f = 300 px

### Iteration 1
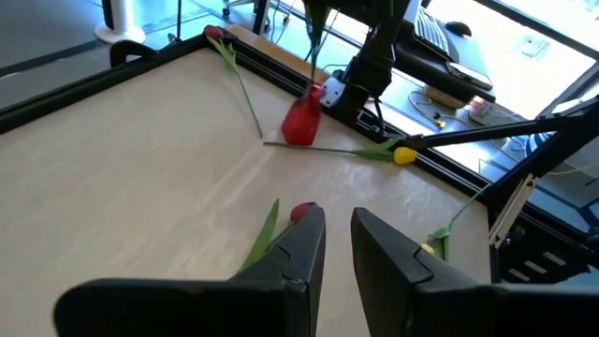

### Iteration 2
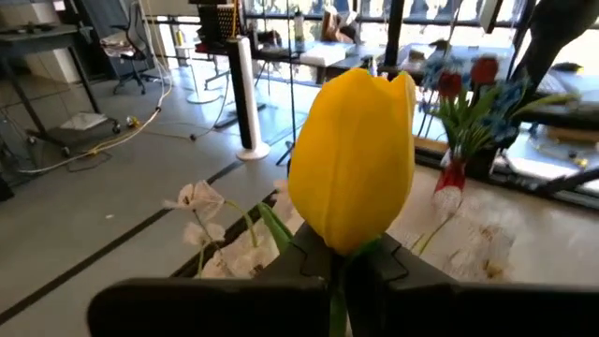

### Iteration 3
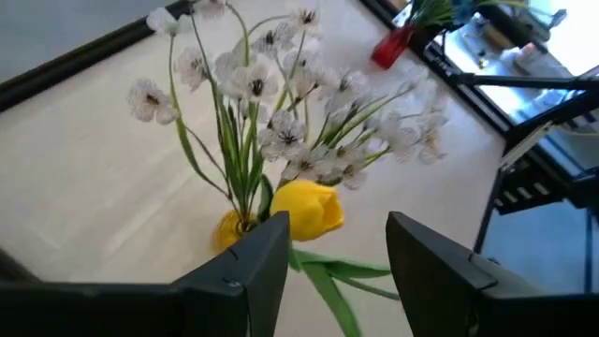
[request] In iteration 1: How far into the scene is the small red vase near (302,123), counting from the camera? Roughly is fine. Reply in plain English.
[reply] It's 539mm away.
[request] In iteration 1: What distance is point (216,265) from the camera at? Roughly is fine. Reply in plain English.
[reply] 372mm or so.
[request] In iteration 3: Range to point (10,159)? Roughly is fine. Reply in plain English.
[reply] 363mm, roughly.
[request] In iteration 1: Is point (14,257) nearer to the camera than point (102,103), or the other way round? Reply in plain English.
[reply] Point (14,257) is closer to the camera.
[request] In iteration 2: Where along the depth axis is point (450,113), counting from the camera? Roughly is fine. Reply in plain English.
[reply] Close to 524mm.
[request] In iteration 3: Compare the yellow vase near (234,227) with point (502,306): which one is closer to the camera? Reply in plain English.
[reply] Should be point (502,306).
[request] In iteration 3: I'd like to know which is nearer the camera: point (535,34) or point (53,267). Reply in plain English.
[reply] Point (53,267) sits closer.
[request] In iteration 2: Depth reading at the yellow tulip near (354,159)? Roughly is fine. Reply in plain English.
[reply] About 74mm.
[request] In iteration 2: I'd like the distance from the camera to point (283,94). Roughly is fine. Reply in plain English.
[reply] Somewhere near 3701mm.
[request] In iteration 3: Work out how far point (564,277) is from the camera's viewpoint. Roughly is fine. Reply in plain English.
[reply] Close to 2152mm.
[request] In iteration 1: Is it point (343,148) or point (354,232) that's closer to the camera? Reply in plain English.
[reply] Point (354,232) is in front.
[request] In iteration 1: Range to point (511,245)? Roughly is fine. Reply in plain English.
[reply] Maybe 673mm.
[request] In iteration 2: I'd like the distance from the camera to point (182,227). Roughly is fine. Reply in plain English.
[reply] The camera is 1817mm from point (182,227).
